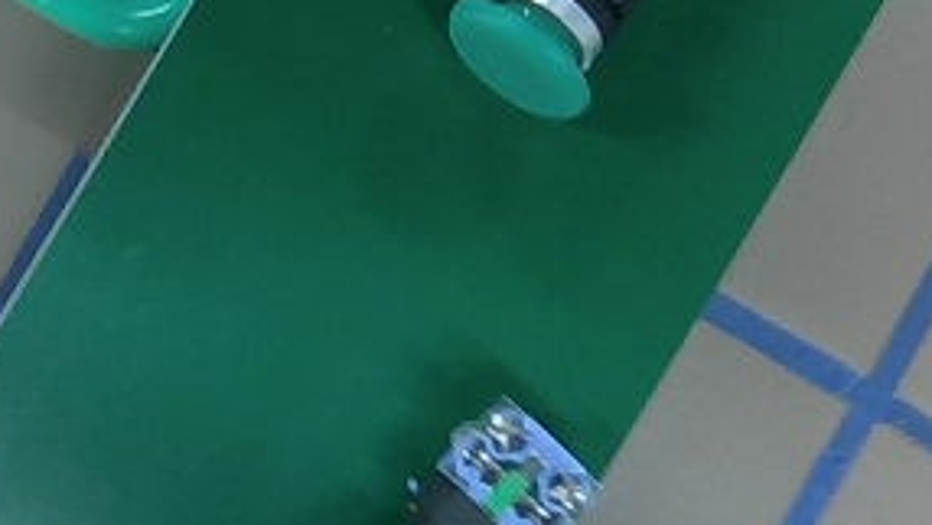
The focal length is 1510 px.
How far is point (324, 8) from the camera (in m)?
0.365
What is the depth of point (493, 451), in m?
0.363
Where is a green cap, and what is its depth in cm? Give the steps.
Position in the image: (519, 50)
Opposite edges: (461, 4), (588, 106)
Apparent size = √((588 − 461)² + (106 − 4)²) = 163 px
True size ≈ 3.8 cm
Distance = focal length × true size / apparent size = 1510 × 3.8 / 163 = 35.2 cm
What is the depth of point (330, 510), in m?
0.368
